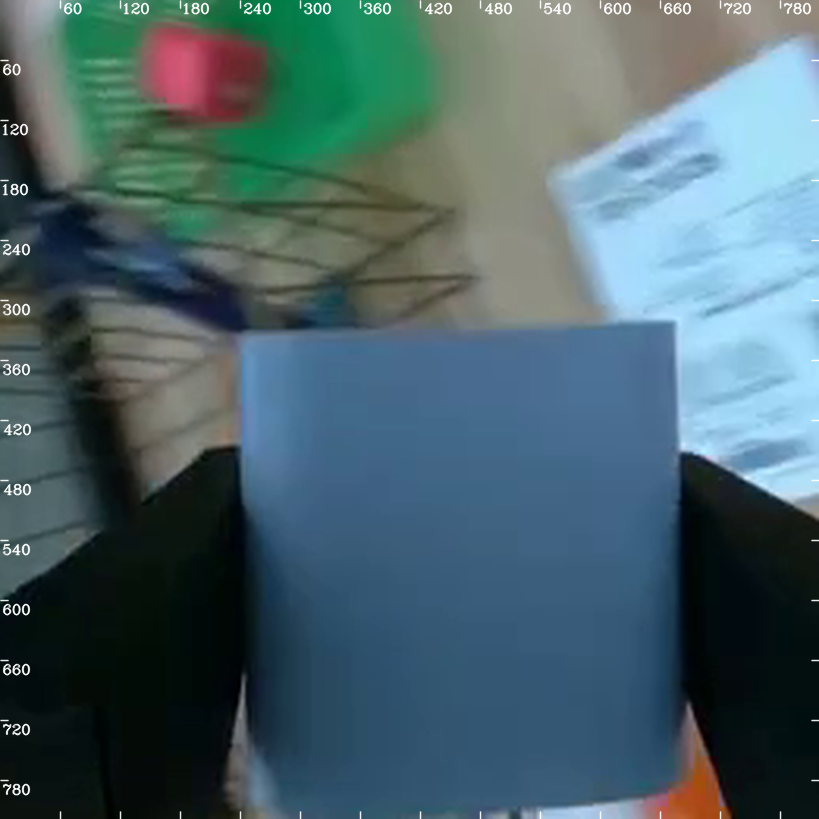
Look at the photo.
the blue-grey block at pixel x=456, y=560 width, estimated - 39 mm.
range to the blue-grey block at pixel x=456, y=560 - 90 mm.
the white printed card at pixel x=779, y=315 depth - 282 mm.
